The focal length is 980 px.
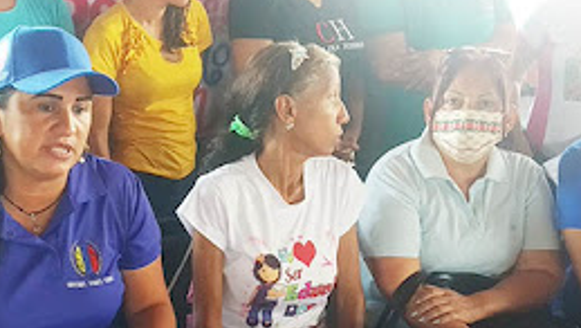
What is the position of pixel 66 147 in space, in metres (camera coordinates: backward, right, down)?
(-1.98, -0.46, -0.03)

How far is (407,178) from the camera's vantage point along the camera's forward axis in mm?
2749

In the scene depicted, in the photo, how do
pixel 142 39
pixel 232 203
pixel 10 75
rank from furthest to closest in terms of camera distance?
pixel 142 39 → pixel 232 203 → pixel 10 75

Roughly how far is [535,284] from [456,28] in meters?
1.14

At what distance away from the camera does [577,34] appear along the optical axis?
3.45 meters

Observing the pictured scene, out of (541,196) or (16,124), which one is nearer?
(16,124)

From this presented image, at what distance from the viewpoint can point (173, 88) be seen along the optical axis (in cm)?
309

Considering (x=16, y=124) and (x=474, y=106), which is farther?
(x=474, y=106)

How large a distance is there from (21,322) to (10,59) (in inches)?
21.6

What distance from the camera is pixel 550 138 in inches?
139

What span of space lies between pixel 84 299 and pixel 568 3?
2150 millimetres

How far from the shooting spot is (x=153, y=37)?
3053 mm

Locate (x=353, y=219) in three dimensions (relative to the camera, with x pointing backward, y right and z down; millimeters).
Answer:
(-2630, 165, 147)

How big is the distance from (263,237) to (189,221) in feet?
0.63

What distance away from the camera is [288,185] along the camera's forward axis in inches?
101

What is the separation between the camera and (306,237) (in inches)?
99.3

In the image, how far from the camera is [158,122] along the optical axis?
309 cm

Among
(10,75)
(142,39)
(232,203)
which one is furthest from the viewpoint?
(142,39)

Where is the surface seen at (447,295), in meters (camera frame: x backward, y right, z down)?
(-2.58, 0.41, 0.34)

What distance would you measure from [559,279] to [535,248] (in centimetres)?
11

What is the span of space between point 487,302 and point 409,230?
28 centimetres

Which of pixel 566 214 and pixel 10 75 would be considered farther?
pixel 566 214

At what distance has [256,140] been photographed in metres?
2.60
